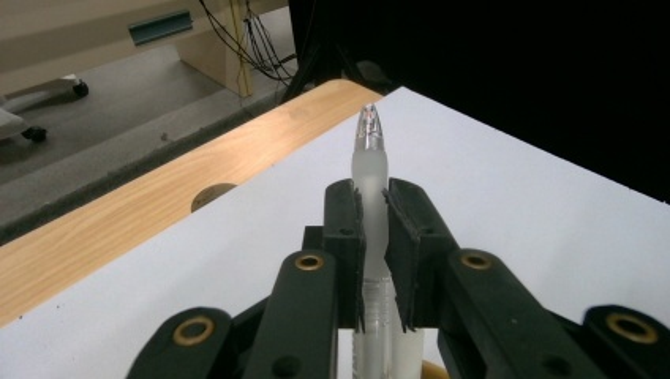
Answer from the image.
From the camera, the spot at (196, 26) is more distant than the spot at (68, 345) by 1047 mm.
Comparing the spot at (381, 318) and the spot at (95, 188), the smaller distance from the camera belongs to the spot at (381, 318).
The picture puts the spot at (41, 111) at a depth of 1456 mm.
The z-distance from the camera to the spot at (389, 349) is 84 mm.
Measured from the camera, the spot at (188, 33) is 1246 mm away.
